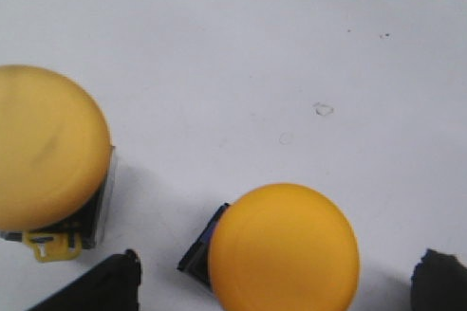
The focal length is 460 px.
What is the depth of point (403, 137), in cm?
21.8
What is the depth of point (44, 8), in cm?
18.6
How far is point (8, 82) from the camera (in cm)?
10.6
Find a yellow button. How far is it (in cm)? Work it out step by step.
Location: (283, 253)
Edge pixels: (209, 263), (358, 263)
Apparent span = 358 - 209 = 149 px
Actual span ~ 3.8 cm
Distance = focal length * actual span / apparent span = 460 * 3.8 / 149 = 11.7 cm
